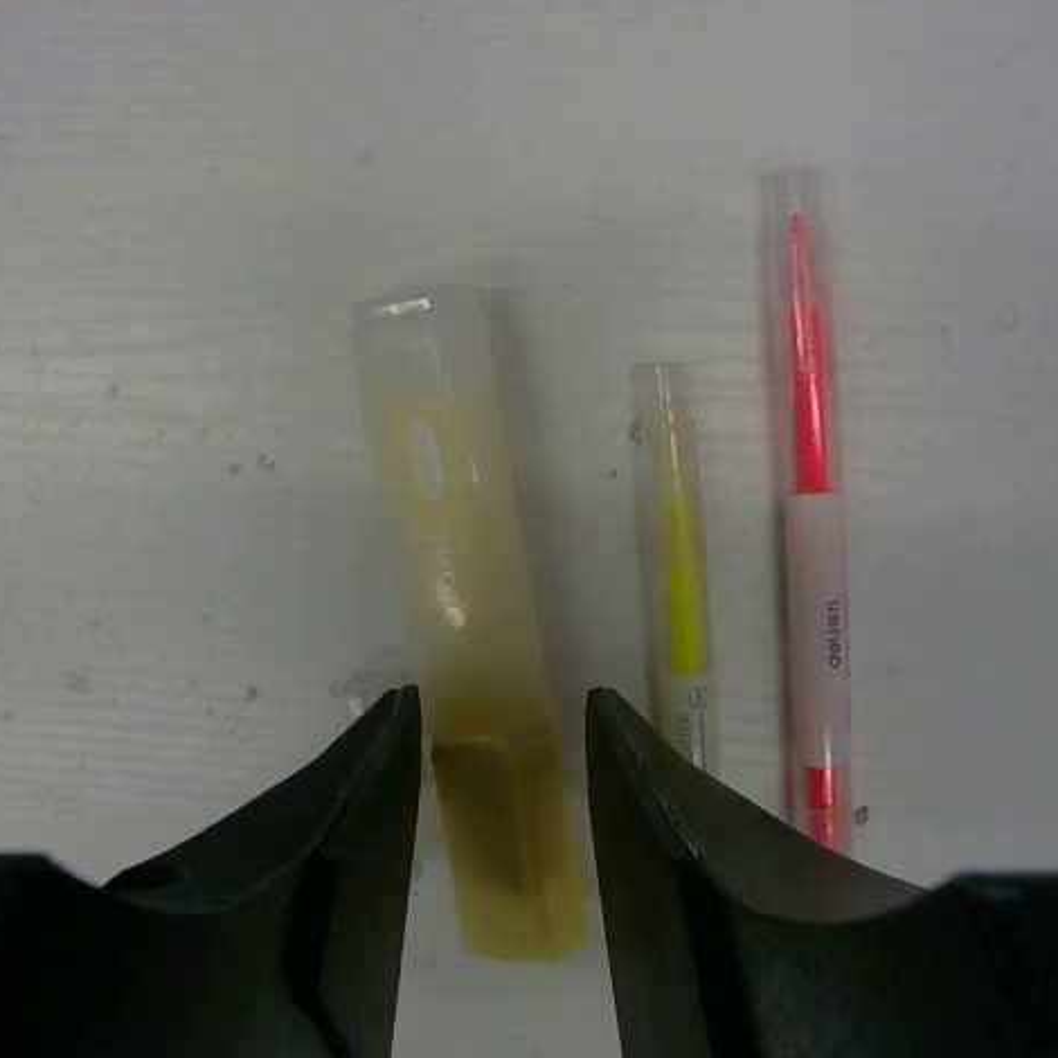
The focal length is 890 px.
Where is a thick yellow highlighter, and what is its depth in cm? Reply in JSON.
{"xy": [458, 541], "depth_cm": 13.5}
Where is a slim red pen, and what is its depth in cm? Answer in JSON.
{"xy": [811, 473], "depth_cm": 15.2}
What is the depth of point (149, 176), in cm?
14.9
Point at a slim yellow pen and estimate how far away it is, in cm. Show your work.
Location: (676, 563)
Edges: (642, 567), (705, 563)
Size in pixels = √((705 - 642)² + (567 - 563)²) = 63 px
Physical size ≈ 1.1 cm
Depth = focal length × physical size / size in pixels = 890 × 1.1 / 63 = 15.5 cm
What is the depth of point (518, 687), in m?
0.138
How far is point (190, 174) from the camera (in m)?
0.149
